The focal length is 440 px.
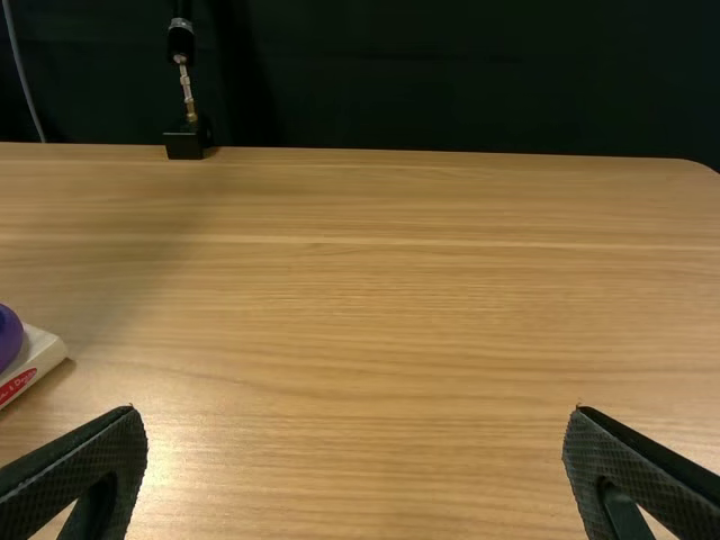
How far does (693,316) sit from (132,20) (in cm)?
79.0

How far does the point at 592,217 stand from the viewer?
0.465m

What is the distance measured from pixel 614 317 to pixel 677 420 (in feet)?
0.304

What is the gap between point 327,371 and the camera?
0.947ft

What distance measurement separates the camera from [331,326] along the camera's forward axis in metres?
0.323

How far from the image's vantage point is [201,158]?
0.570 meters

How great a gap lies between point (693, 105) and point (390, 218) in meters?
0.551

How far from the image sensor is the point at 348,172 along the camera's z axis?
541 millimetres

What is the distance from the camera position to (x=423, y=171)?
54.9 cm

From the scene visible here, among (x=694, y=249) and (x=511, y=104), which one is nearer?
(x=694, y=249)

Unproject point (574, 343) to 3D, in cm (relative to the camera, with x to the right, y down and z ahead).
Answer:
(16.0, 5.2, 31.4)

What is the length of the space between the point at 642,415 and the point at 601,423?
0.235m

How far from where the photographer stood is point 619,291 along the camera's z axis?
36.3 cm

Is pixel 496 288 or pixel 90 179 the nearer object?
pixel 496 288

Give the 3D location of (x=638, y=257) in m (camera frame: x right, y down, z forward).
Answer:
(0.268, -0.014, 0.406)

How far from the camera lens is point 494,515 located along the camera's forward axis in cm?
21.7

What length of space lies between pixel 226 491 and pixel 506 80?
2.168 ft

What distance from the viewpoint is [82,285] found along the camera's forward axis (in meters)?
0.357

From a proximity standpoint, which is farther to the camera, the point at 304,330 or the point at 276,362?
the point at 304,330

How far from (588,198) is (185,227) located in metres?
0.447

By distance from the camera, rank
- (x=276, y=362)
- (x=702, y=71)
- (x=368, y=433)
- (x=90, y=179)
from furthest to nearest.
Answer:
1. (x=702, y=71)
2. (x=90, y=179)
3. (x=276, y=362)
4. (x=368, y=433)

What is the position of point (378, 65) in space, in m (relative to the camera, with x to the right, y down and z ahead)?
(0.039, -0.312, 0.657)

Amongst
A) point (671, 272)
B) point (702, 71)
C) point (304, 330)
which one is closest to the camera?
point (304, 330)
